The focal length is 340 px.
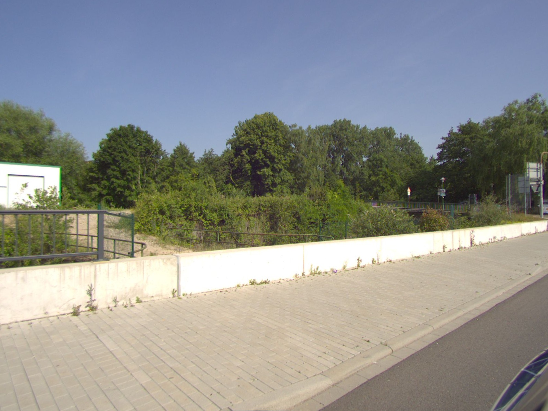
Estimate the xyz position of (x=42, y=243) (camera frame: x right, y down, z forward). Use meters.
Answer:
(-9.36, 1.45, 13.32)

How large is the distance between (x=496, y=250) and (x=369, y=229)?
12.3ft

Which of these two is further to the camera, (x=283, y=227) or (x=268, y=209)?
(x=268, y=209)

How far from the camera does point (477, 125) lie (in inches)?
2194

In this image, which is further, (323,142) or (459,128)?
(323,142)

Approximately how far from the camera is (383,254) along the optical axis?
28.4 ft

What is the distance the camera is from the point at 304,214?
91.6 ft

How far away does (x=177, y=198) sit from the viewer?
19.2 meters

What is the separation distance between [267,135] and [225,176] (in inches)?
431

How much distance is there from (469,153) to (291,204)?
4378 cm

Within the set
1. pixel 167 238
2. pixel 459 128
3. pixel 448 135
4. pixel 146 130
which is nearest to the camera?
pixel 167 238

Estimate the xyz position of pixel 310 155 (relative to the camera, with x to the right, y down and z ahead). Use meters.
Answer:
(6.69, -8.96, 63.32)

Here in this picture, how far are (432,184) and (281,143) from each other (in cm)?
2754

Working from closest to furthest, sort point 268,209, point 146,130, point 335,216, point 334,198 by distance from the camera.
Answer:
point 268,209
point 335,216
point 334,198
point 146,130

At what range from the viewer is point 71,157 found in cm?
4581

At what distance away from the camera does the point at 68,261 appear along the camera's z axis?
1327 centimetres

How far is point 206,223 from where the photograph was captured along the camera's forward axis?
824 inches

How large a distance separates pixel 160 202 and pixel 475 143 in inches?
2010

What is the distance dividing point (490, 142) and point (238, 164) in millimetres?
41185

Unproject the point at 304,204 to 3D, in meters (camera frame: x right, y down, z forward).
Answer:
(2.53, -0.04, 28.29)

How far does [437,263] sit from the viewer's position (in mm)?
8424

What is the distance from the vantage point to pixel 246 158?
59730mm

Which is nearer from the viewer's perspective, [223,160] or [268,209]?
[268,209]
